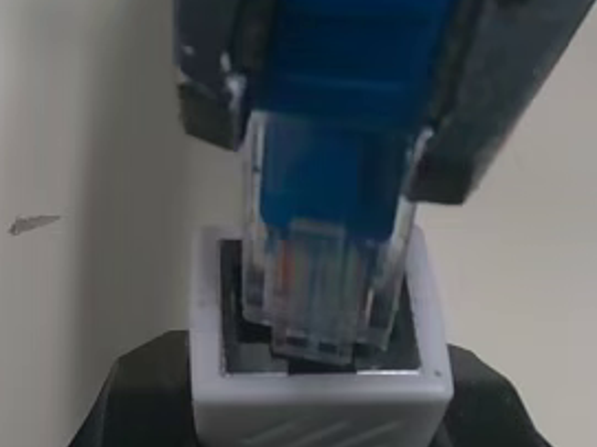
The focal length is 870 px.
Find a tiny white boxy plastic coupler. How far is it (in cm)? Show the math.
Pixel: (320, 410)
Edges: (192, 390), (452, 390)
Size in pixels = 452 − 192 = 260 px
Physical size ≈ 2.0 cm
Depth = focal length × physical size / size in pixels = 870 × 2.0 / 260 = 6.7 cm
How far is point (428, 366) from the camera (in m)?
0.07
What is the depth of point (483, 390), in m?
0.07
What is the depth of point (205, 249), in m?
0.08
